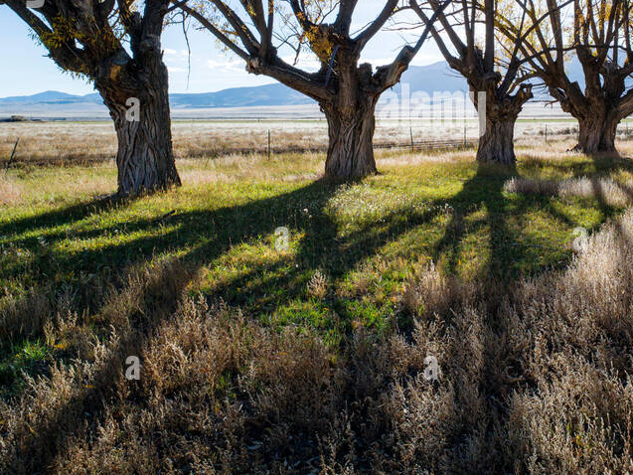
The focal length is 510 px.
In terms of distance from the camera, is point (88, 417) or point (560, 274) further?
point (560, 274)

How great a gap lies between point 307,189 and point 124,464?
1005 cm

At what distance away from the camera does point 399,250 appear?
23.8 feet

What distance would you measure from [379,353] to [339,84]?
11.3m

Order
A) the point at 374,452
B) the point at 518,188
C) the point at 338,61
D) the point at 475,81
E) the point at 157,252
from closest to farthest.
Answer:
the point at 374,452 < the point at 157,252 < the point at 518,188 < the point at 338,61 < the point at 475,81

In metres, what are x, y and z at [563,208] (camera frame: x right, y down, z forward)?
(4.96, -0.55, 9.45)

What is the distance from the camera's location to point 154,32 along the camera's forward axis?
1205 cm

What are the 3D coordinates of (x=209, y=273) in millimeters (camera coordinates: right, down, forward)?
(-1203, 378, 6838)

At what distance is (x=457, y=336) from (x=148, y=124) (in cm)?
1024

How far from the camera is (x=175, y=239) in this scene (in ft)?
28.2

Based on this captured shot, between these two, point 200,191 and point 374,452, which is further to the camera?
point 200,191

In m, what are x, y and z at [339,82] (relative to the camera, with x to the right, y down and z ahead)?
(0.71, -4.44, 14.29)

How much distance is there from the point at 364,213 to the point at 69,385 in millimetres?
6124

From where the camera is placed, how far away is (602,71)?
18.8m

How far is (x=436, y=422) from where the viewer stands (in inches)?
135

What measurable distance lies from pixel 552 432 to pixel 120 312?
163 inches

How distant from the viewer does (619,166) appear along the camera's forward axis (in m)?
15.5

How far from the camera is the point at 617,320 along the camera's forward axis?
4.36 meters

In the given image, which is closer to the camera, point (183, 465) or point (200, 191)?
point (183, 465)

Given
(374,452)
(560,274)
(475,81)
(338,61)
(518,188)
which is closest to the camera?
(374,452)

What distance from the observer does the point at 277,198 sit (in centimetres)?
1211

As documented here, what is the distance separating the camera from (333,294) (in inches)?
232

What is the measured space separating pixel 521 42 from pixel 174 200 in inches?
478
